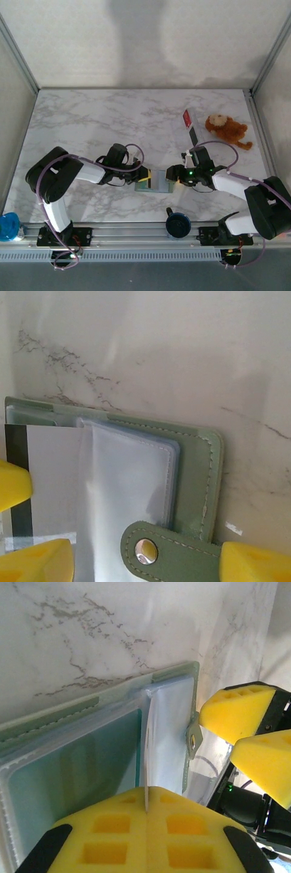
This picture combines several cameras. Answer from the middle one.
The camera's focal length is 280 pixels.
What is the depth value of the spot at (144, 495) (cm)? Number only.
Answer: 11.2
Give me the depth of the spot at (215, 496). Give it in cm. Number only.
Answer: 9.7
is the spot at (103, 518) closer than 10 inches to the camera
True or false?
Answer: true
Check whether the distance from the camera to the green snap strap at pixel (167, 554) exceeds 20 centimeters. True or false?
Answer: false
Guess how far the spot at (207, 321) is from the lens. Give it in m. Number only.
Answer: 0.094
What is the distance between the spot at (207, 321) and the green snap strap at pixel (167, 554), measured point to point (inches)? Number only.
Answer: 3.3
